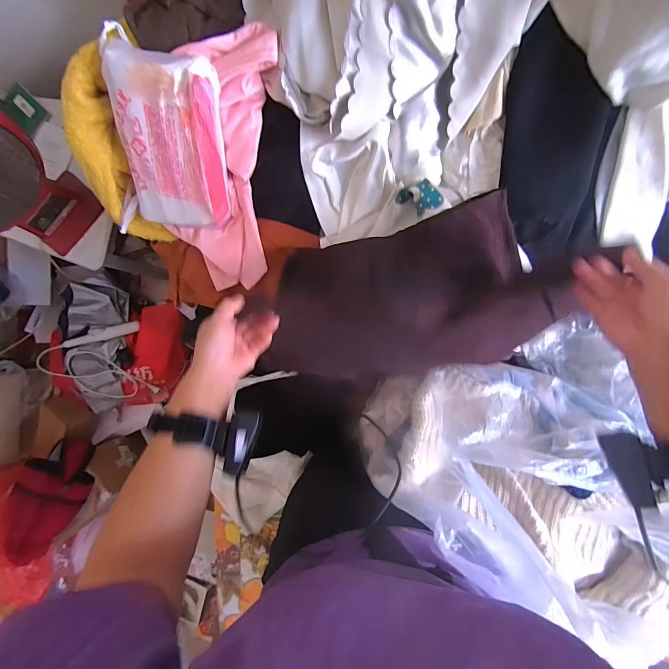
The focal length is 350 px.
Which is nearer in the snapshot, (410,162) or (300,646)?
(300,646)

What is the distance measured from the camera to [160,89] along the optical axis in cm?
48.3

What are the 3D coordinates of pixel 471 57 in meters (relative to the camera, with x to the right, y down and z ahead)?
(0.179, -0.362, 0.453)

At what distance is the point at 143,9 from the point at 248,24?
0.15 meters

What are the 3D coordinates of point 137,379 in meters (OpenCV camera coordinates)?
(-0.666, 0.153, 1.173)

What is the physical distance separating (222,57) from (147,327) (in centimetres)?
90.5

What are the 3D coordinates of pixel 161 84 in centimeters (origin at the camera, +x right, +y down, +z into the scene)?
(-23.8, -34.5, 47.9)

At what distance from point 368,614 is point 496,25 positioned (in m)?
0.62

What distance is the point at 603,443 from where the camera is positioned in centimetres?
33.3

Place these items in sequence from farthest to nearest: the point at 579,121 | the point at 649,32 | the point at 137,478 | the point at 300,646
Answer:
the point at 579,121, the point at 649,32, the point at 137,478, the point at 300,646

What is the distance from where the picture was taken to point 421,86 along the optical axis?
0.47 metres

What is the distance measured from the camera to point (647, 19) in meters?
0.37

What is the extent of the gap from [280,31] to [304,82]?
0.216 feet

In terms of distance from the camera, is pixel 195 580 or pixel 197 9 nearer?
pixel 197 9

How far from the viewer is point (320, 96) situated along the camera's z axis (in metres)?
0.52

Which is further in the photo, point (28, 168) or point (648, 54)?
point (28, 168)

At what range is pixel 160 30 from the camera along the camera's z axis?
0.50 m

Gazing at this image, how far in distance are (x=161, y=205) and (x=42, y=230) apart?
500mm

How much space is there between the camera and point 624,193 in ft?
1.61

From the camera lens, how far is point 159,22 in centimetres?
49.7

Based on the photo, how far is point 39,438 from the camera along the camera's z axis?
1200 mm

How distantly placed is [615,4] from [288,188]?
1.492ft

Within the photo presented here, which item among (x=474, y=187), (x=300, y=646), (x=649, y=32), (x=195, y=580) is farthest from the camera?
(x=195, y=580)
